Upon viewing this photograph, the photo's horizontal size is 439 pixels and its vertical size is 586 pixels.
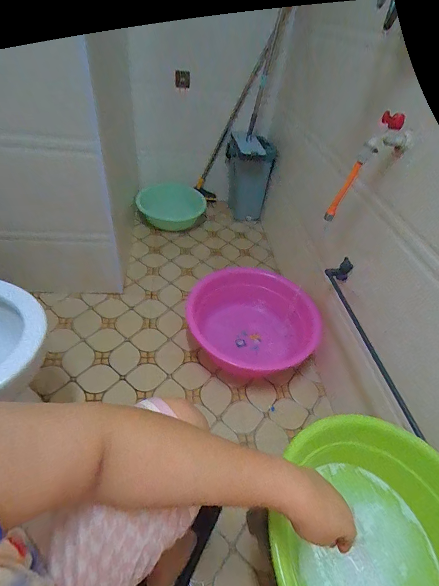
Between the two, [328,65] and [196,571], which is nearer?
[196,571]

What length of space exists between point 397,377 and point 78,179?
3.293 feet

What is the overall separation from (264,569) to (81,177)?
107.7 cm

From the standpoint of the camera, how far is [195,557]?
64.2 cm

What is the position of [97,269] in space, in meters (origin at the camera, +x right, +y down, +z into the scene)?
(-0.511, -0.098, 1.243)

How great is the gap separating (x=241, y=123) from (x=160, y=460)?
1.363 meters

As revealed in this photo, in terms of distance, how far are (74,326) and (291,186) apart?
110.7cm

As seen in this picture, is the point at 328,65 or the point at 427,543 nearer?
the point at 427,543

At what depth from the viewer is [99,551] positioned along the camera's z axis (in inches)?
13.67

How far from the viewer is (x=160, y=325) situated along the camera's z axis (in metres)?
1.109

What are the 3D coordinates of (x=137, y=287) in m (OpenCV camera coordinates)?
(-0.340, -0.022, 1.221)

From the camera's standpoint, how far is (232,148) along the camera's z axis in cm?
140.6

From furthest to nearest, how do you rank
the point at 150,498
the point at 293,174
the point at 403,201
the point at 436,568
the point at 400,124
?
the point at 293,174 → the point at 403,201 → the point at 400,124 → the point at 436,568 → the point at 150,498

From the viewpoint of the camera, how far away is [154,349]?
3.413ft

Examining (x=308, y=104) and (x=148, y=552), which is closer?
(x=148, y=552)

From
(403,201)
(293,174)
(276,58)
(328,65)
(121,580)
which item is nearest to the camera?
(121,580)

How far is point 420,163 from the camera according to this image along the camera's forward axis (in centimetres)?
65.5

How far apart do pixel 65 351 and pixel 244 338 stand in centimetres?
61.4

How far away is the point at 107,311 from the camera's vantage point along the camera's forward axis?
1.118 metres

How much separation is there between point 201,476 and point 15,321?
613 millimetres

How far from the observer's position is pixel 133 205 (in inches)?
56.73

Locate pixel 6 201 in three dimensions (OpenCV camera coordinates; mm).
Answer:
(-693, -298, 960)

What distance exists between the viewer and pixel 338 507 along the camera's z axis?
13.49 inches
